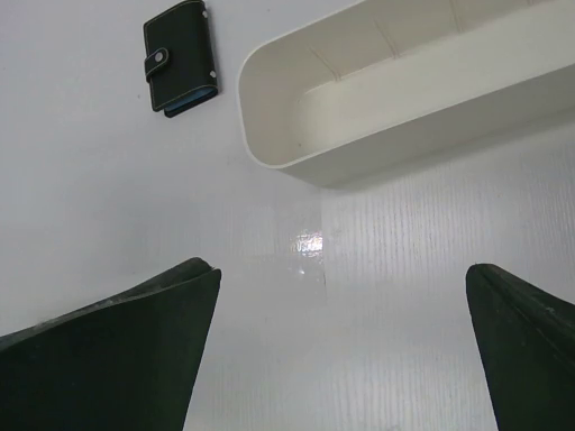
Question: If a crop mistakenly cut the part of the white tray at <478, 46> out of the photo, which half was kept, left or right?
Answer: left

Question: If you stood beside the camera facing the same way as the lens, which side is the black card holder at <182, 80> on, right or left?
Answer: left

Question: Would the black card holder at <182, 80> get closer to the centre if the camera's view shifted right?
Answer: no

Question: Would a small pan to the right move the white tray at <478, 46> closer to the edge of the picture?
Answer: no

